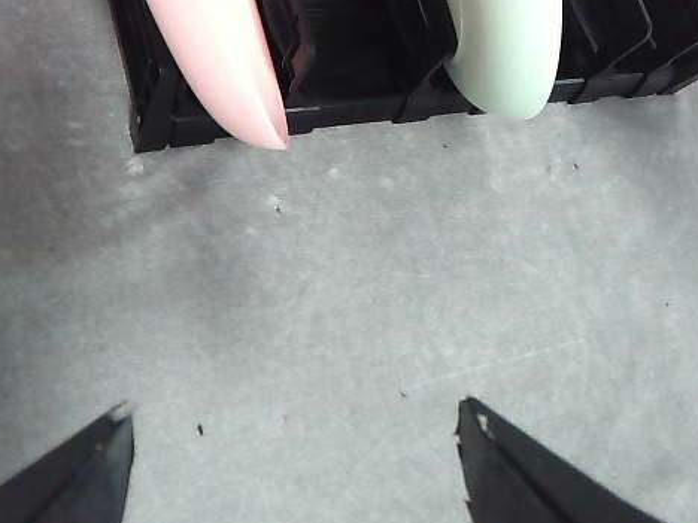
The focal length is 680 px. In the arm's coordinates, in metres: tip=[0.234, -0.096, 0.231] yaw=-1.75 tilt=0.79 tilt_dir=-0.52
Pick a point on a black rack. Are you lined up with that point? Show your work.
Black rack: at (354, 9)
Spot straight below the gripper: (154, 487)
Error right in the picture ≈ 0.097 m
Error up in the picture ≈ 0.276 m
Picture right, in the arm's axes = (cos(yaw), sin(yaw)) = (cos(-1.75), sin(-1.75)) = (-0.178, -0.984)
Picture up, in the arm's axes = (-sin(yaw), cos(yaw)) = (0.984, -0.178)
Move = error right × picture right + error up × picture up = 0.097 × (-0.178, -0.984) + 0.276 × (0.984, -0.178) = (0.254, -0.145) m
New position = tip + move = (0.234, -0.096) + (0.254, -0.145) = (0.488, -0.241) m
Distance to move = √(0.254² + (-0.145)²) = 0.292 m
Lined up (within 0.02 m)? 0.292 ≥ 0.02, so no
